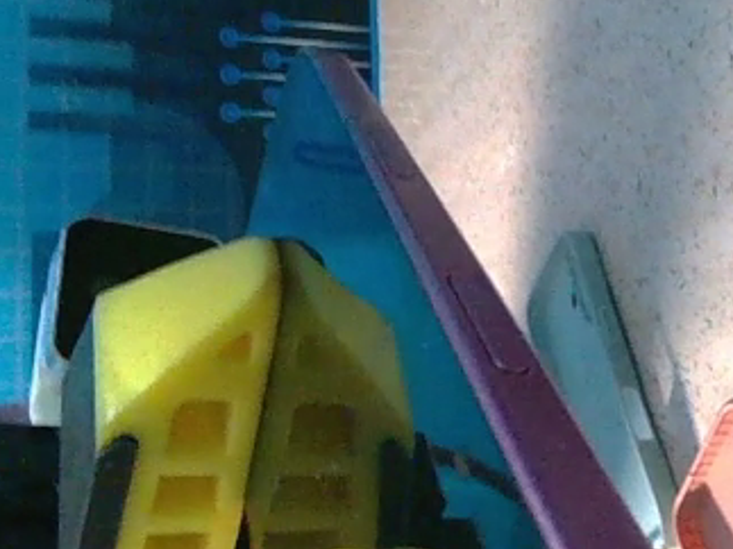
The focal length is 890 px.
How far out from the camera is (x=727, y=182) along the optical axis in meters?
0.290

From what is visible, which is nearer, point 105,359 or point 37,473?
point 105,359

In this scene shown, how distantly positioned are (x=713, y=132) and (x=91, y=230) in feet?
0.666

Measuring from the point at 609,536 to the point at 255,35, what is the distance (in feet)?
2.806

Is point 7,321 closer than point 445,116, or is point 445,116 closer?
point 445,116

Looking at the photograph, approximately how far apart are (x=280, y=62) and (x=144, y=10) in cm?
13.0

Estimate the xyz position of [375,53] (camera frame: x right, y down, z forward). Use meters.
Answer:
(0.011, -0.209, 0.844)

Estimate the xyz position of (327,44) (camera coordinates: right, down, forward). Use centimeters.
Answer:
(-3.5, -22.7, 89.0)

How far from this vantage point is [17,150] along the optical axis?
82.7cm

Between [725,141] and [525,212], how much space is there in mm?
188

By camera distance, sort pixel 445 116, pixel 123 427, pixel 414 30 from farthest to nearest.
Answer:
pixel 414 30
pixel 445 116
pixel 123 427

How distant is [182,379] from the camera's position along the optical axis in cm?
14.4

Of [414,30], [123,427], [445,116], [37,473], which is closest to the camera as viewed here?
[123,427]

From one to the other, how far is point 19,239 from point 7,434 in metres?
0.657

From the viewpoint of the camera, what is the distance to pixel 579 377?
396 mm

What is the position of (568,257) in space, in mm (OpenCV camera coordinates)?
(93, -8, 400)

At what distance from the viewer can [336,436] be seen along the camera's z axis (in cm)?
15.7

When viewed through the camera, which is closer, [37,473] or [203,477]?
[203,477]

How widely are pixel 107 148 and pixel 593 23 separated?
55.8 centimetres

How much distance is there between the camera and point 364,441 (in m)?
0.158

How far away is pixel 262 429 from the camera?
0.502ft

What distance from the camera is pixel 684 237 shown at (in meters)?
0.317

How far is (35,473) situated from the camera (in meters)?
0.199
